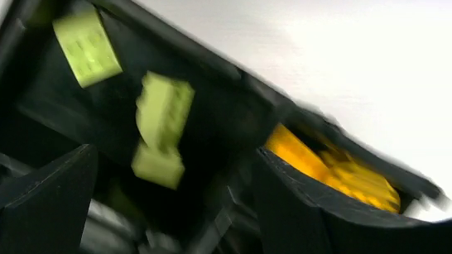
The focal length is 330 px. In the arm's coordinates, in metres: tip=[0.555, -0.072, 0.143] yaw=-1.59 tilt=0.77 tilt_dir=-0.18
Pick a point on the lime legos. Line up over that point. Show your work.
Lime legos: pixel (162, 107)
Going straight down, the gripper lands at: (159, 126)
Gap right in the image ≈ 0.002 m
Gap up in the image ≈ 0.014 m
Image right, in the arm's axes = (cos(yaw), sin(yaw)) = (cos(-1.59), sin(-1.59)) = (-0.019, -1.000)
Image up, in the arm's axes = (-sin(yaw), cos(yaw)) = (1.000, -0.019)
Move = gap right · image right + gap up · image up = 0.002 · (-0.019, -1.000) + 0.014 · (1.000, -0.019) = (0.014, -0.002) m
Target = tip + move = (0.555, -0.072) + (0.014, -0.002) = (0.569, -0.074) m
Length of the move = √(0.014² + (-0.002)²) = 0.014 m
Already lined up (within 0.02 m)? 0.014 < 0.02, so yes
